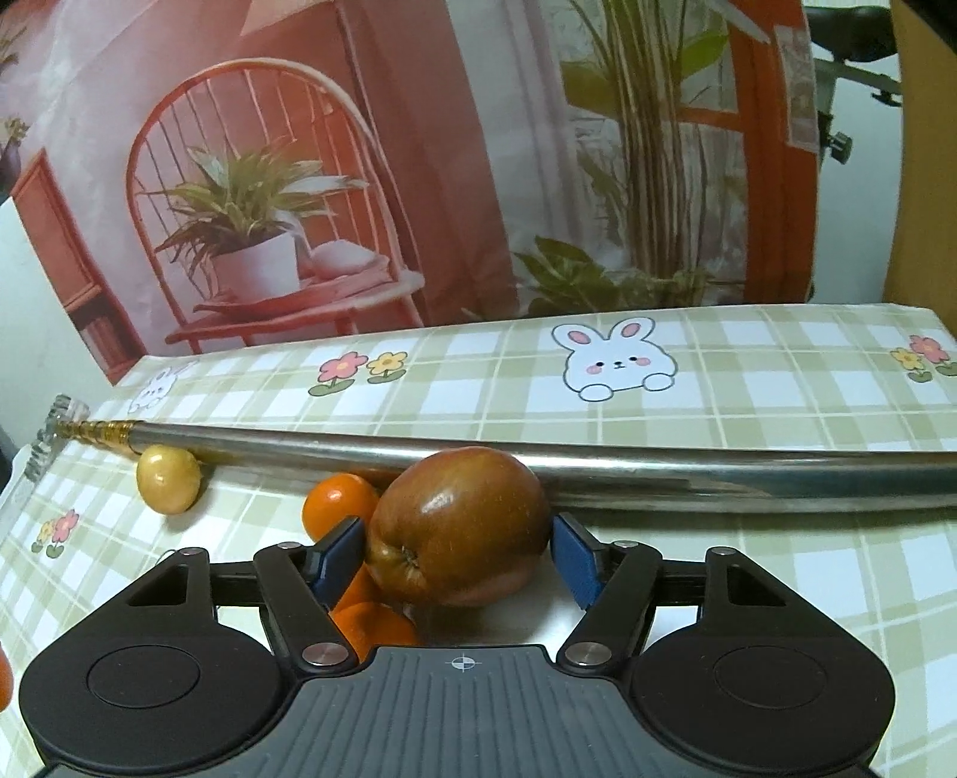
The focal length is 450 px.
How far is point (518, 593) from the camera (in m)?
0.174
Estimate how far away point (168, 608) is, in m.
0.059
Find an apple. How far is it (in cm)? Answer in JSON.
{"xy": [460, 530], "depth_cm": 12.2}
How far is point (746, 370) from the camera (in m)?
0.233
